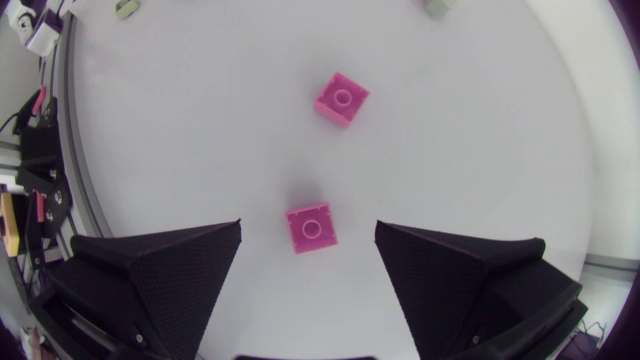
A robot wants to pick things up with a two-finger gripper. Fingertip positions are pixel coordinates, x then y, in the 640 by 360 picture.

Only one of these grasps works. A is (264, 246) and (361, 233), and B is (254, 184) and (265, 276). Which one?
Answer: A

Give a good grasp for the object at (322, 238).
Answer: [[276, 232], [344, 215]]

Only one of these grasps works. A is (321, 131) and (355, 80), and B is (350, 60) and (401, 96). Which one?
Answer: A

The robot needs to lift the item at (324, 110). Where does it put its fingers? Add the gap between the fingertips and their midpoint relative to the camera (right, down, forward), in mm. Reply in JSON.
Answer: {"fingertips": [[311, 87], [366, 122]], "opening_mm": 53, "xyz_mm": [23, -52, 180]}

